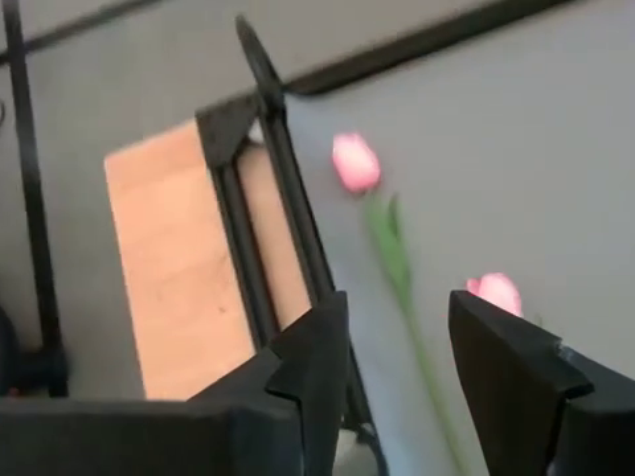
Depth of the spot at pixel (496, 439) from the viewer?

About 7.6 centimeters.

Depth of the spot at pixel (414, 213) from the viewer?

About 34.6 centimeters.

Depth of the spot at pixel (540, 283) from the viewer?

About 31.3 centimeters.

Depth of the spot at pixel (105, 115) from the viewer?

About 153.0 centimeters.

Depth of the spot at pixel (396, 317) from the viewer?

About 32.9 centimeters.

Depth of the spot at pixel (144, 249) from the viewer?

About 39.8 centimeters.

